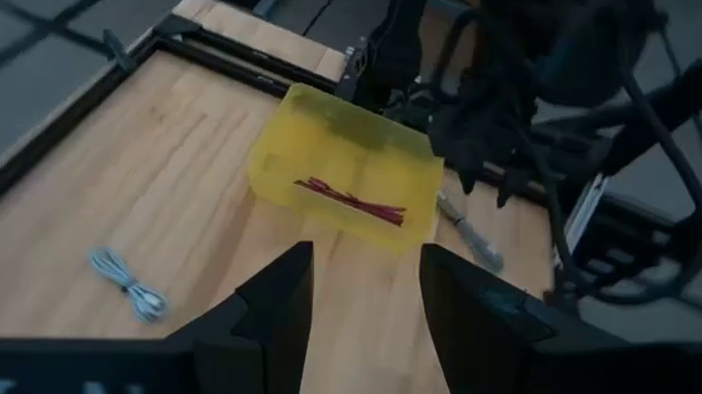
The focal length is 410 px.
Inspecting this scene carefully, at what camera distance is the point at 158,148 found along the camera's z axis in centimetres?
55.9

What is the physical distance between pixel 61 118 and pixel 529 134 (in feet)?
1.890

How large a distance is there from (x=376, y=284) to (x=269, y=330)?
49.0 centimetres

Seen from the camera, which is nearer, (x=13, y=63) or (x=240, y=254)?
(x=240, y=254)

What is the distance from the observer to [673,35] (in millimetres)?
3730

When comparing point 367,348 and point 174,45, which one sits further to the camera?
point 174,45

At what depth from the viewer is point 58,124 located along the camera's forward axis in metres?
0.524

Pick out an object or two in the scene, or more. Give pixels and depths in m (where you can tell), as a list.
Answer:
- yellow bin (345, 166): 0.638 m
- thin maroon cable (352, 200)

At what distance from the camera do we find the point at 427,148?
64.0cm

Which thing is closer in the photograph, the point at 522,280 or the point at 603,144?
the point at 603,144

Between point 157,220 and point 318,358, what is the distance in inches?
10.28

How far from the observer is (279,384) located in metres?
0.067

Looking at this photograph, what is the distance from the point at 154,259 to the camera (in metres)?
0.472

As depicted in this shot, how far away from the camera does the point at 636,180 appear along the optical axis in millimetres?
2328

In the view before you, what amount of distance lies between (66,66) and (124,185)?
1578 millimetres

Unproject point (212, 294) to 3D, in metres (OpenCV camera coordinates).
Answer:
(-0.163, 0.115, 0.469)

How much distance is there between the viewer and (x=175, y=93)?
24.61 inches

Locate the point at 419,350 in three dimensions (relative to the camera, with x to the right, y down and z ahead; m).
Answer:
(0.085, 0.191, 0.506)
